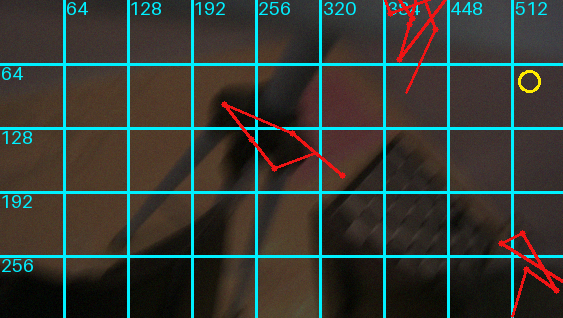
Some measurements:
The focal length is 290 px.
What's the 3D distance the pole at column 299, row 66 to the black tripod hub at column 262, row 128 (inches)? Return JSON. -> {"result_in": 1.5}
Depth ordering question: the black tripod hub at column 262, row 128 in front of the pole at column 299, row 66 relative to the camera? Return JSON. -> {"result": false}
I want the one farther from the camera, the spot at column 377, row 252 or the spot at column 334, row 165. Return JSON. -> {"result": "spot at column 334, row 165"}
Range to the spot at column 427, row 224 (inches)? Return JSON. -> {"result_in": 22.5}
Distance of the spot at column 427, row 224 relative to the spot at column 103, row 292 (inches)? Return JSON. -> {"result_in": 24.5}
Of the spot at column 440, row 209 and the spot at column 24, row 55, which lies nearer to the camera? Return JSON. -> {"result": "spot at column 24, row 55"}
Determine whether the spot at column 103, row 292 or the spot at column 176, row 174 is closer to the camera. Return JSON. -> {"result": "spot at column 103, row 292"}
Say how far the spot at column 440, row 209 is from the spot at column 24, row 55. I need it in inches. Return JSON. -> {"result_in": 31.0}
